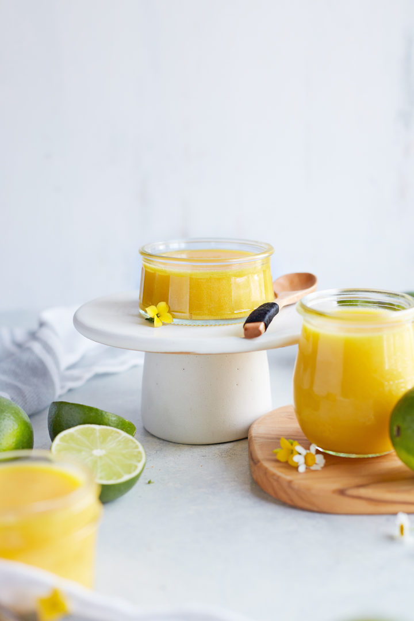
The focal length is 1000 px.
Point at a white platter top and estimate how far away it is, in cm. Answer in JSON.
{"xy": [176, 338], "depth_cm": 64.7}
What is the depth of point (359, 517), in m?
0.60
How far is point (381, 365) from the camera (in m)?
0.62
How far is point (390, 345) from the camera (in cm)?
61.9
